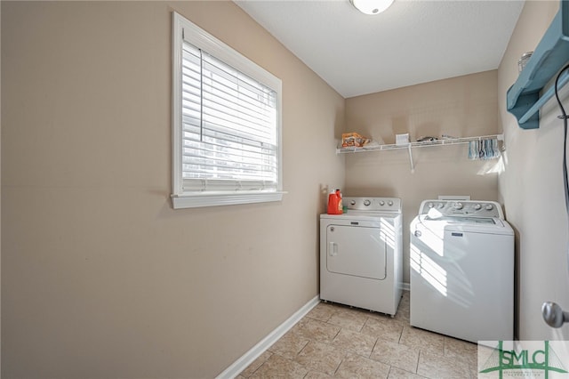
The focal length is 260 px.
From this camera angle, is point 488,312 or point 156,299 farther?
point 488,312

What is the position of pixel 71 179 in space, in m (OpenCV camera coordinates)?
(-0.81, -0.04, 0.98)

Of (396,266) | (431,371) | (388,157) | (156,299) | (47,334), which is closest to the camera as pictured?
(47,334)

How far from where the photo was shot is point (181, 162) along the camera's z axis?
1372 millimetres

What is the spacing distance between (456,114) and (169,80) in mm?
2916

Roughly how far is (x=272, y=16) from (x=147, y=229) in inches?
65.7

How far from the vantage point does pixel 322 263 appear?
2.76 m

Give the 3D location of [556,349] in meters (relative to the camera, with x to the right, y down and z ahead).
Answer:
(1.26, 0.74, 1.20)

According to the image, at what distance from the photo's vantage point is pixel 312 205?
2684mm

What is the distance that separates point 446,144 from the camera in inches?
111

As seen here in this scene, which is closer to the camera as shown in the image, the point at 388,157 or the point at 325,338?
the point at 325,338

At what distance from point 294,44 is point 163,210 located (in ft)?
5.84

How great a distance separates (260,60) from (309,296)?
222cm

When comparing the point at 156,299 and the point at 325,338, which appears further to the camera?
the point at 325,338

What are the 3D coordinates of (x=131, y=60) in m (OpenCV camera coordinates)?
(-0.70, -0.59, 1.17)

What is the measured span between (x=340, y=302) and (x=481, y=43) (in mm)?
2671

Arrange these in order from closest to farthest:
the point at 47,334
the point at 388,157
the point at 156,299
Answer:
the point at 47,334
the point at 156,299
the point at 388,157

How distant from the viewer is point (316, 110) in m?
2.75

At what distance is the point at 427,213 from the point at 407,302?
0.98 meters

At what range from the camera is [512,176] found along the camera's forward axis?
6.59 ft

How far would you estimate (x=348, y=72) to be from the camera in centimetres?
272

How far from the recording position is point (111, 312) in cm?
110

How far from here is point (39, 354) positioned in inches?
36.0
